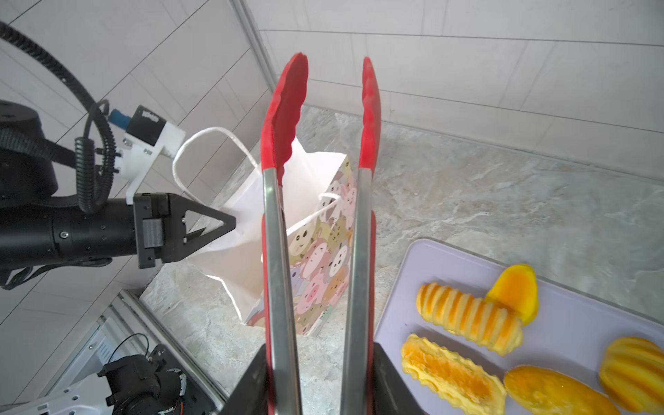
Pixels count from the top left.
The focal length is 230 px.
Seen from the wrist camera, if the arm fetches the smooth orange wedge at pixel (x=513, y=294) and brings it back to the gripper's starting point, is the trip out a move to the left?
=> no
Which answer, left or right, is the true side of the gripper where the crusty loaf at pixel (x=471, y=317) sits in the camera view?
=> right
